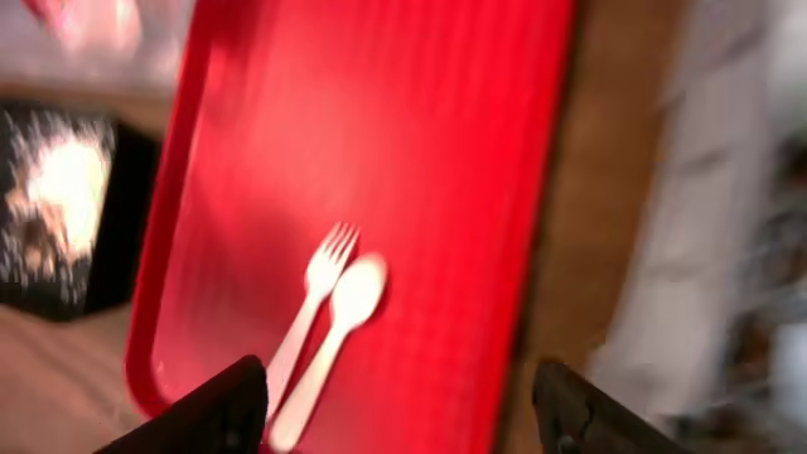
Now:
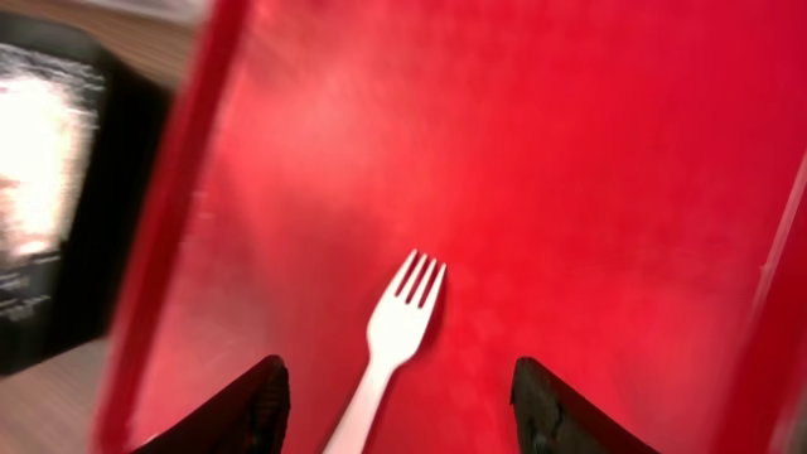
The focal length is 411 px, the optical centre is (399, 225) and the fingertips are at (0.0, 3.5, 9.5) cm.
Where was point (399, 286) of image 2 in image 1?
[326, 246]
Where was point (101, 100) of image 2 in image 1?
[112, 145]
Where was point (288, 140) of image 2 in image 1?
[235, 159]
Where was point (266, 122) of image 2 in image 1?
[221, 149]
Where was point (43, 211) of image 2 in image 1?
[79, 226]
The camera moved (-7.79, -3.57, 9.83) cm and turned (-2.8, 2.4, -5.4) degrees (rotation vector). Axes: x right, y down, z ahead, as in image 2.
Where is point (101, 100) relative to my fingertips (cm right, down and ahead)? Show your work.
Match in image 1: (112, 145)
Lens distortion: small
Corrected for the turn = (112, 145) rotated by (2.8, -2.4, 5.4) degrees = (92, 92)
Shift in x = 92 − 101 = -9 px, too small to triangulate
Depth ≈ 19.7 cm
Right of the camera ≈ -14.5 cm
Down from the camera ≈ -6.1 cm
From the fingertips = (right, down, depth) − fingertips = (-14.5, -6.1, 19.7) − (0.0, 3.5, 9.5) = (-14.5, -9.6, 10.2) cm
Is that point where the fingertips would close? no
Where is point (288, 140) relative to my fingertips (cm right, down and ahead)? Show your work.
Match in image 1: (235, 159)
Lens distortion: small
Corrected for the turn = (235, 159) rotated by (2.8, -2.4, 5.4) degrees = (221, 120)
Shift in x = 221 − 288 = -67 px
Pixels from centre = 221 − 399 = -178 px
Depth = (focal length × move right − pixels from centre × move ahead) / shift = (411 × (-7.79) − (-178) × 9.83) / (-67) = (-3201.69 − (-1749.74)) / (-67) = -1451.95 / (-67) = 21.7 cm
Right of the camera = (x − centre x) × depth / focal length = (288 − 399) × 21.7 / 411 = -5.9 cm
Down from the camera = (y − centre y) × depth / focal length = (140 − 225) × 21.7 / 411 = -4.5 cm
From the fingertips = (right, down, depth) − fingertips = (-5.9, -4.5, 21.7) − (0.0, 3.5, 9.5) = (-5.9, -8.0, 12.2) cm
Is that point where the fingertips would close? no
